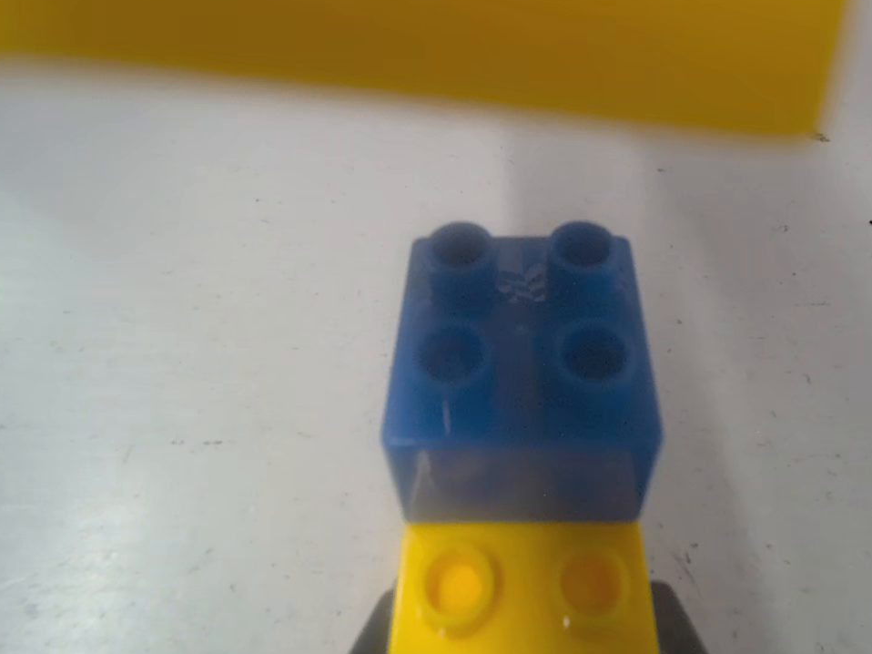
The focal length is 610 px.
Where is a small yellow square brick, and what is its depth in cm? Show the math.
Pixel: (524, 603)
Edges: (393, 614), (654, 614)
Size in the image = 654 − 393 = 261 px
Actual size ≈ 3.0 cm
Distance from the camera = focal length × actual size ÷ size in the image = 610 × 3.0 ÷ 261 = 7.0 cm
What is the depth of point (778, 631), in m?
0.133
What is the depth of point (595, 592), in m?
0.071
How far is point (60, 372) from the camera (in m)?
0.138
